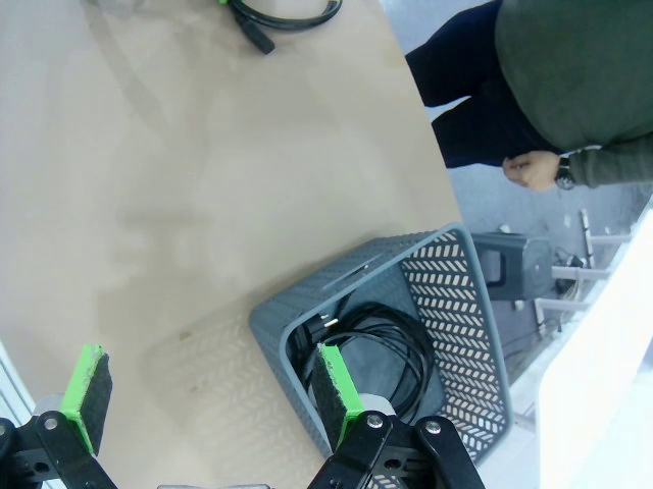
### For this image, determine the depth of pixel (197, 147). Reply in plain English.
38.4 centimetres or so.

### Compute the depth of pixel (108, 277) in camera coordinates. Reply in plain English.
37.6 centimetres from the camera.

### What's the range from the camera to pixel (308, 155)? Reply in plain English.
Roughly 38.4 centimetres from the viewpoint.

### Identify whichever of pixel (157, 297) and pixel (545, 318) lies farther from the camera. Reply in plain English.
I think pixel (545, 318).

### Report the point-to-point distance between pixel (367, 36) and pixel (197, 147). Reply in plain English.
Somewhere around 23.9 centimetres.

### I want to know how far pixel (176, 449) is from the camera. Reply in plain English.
Somewhere near 37.2 centimetres.

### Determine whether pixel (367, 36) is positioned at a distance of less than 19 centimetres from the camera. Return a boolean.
false

